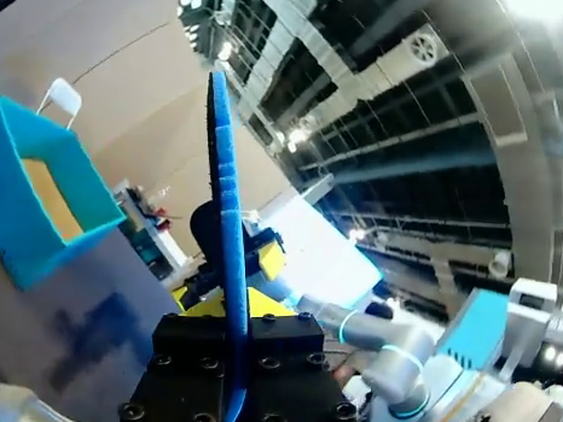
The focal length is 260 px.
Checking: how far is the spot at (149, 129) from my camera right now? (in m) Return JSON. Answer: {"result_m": 2.26}
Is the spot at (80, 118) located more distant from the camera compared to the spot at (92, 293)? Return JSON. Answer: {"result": true}
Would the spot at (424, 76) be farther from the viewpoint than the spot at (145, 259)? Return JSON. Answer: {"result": true}
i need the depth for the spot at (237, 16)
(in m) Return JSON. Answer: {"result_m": 4.41}
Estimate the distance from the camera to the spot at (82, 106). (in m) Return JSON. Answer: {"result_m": 1.70}
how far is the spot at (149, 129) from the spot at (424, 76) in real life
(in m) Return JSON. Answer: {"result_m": 3.74}
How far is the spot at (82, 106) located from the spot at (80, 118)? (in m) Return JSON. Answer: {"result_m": 0.13}
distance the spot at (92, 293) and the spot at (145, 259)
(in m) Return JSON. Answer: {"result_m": 1.31}
